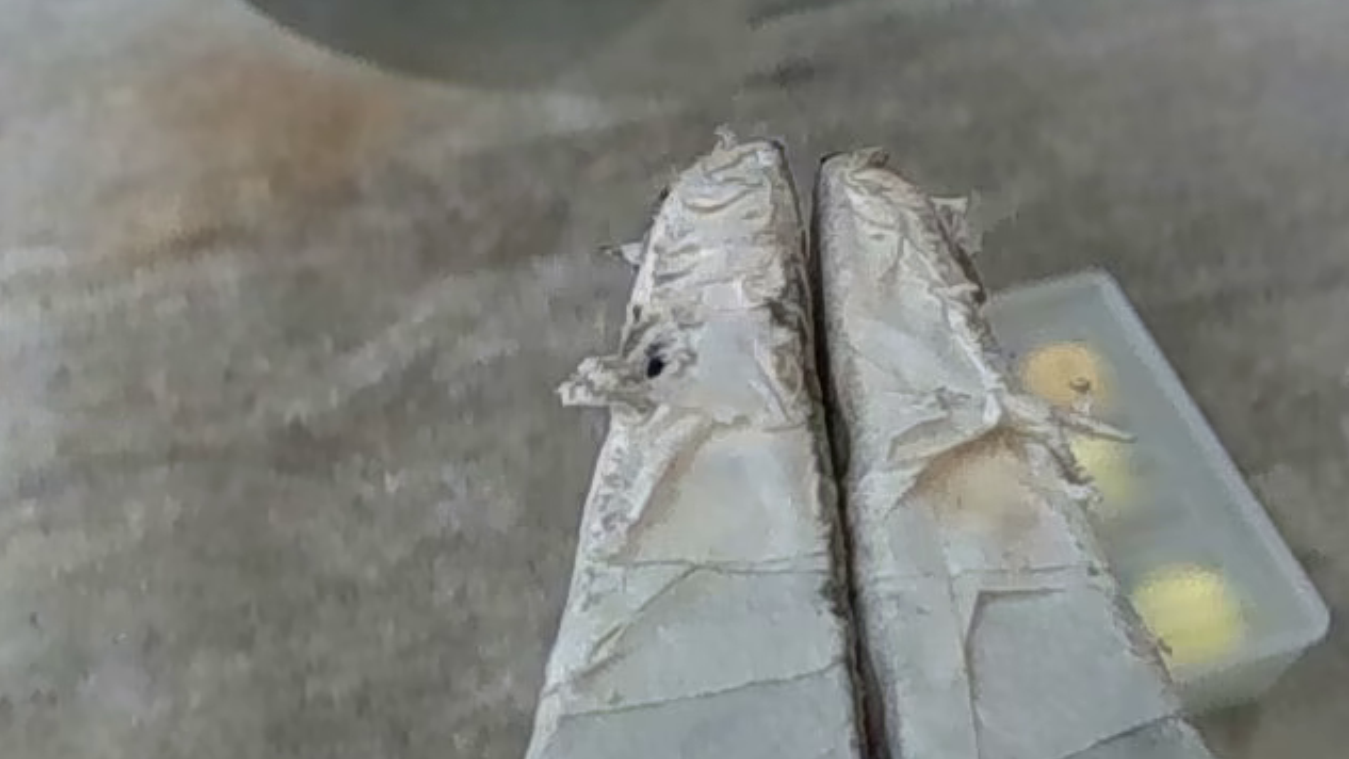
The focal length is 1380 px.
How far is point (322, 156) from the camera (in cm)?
114.9
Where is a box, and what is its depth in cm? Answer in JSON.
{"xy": [1266, 653], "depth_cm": 69.3}
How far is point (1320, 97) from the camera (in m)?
1.099
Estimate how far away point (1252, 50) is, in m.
1.144
